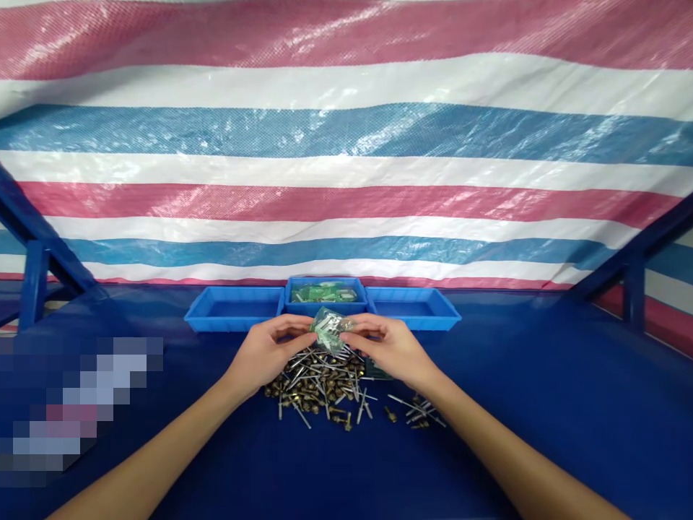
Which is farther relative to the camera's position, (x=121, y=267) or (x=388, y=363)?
(x=121, y=267)

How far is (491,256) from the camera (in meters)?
0.52

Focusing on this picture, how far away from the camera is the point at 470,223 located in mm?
449

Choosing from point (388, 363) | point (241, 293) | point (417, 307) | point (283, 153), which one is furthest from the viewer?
point (417, 307)

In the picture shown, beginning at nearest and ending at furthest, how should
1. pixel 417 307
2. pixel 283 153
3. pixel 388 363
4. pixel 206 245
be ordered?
1. pixel 388 363
2. pixel 283 153
3. pixel 206 245
4. pixel 417 307

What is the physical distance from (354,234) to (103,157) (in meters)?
0.42

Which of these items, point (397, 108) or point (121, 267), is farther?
point (121, 267)

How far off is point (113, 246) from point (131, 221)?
0.305ft

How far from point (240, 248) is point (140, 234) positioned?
0.591ft

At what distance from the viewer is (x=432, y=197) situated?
0.40 meters

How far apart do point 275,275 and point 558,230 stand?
0.60m

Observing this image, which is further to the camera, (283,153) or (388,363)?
(283,153)

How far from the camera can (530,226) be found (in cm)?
48.2

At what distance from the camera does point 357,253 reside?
47.1 cm

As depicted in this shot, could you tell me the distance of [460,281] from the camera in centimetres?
56.3

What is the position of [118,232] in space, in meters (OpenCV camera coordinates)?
(-0.412, -0.064, 0.350)

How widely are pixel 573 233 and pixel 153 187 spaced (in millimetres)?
805

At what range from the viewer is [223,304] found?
0.40m

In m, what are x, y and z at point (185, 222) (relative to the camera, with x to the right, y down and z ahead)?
(-0.275, -0.084, 0.346)

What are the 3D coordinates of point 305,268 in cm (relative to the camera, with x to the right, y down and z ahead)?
(-9.2, 2.6, 48.6)

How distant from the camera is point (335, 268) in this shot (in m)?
0.50

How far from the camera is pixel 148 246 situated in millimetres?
374

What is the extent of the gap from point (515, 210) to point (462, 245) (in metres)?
0.11
